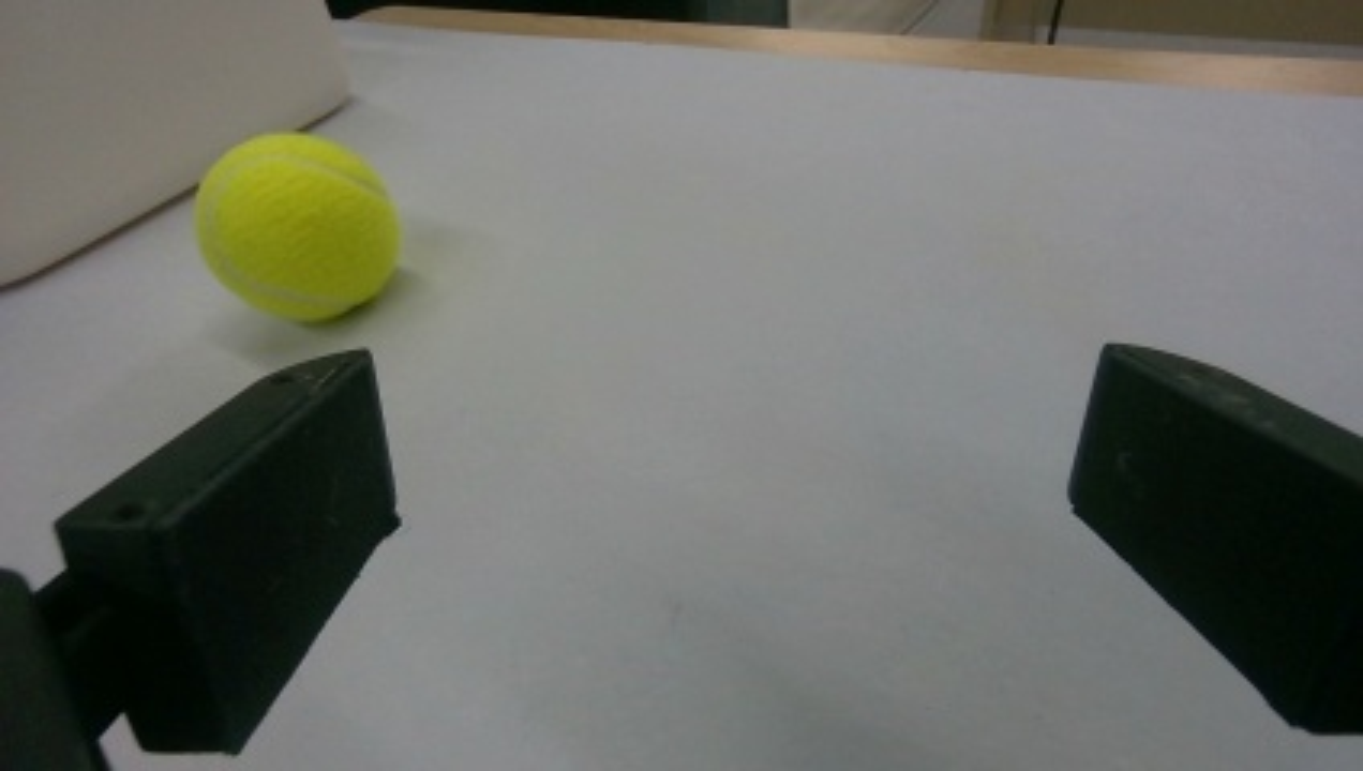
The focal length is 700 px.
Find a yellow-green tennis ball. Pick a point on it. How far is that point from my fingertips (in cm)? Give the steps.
Where the fingertips would meet: pixel (735, 425), depth ≈ 11.2 cm
Yellow-green tennis ball: pixel (297, 216), depth ≈ 23.2 cm
Forward = object depth − fingertip depth = 23.2 − 11.2 = 12.0 cm
Right of the fingertips ≈ -13.7 cm
Down from the fingertips ≈ -6.3 cm
Straight-line distance = √(forward² + right² + down²) = √(12.0² + (-13.7)² + (-6.3)²) = 19.3 cm
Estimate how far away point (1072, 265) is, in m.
0.238
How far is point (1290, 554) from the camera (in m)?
0.065
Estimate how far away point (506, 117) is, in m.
0.399
